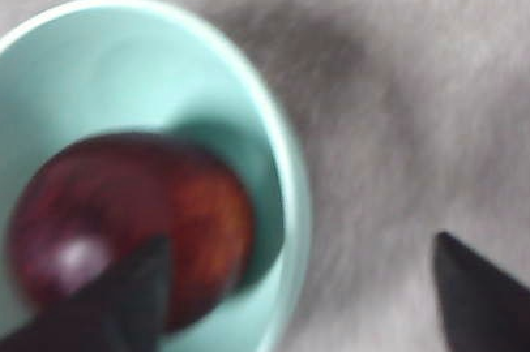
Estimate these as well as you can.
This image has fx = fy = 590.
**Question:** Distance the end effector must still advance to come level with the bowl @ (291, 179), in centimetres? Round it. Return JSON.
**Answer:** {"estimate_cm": 2}

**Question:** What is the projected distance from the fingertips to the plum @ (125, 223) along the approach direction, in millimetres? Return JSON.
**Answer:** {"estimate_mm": 21}

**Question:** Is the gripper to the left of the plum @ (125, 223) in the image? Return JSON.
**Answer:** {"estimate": false}

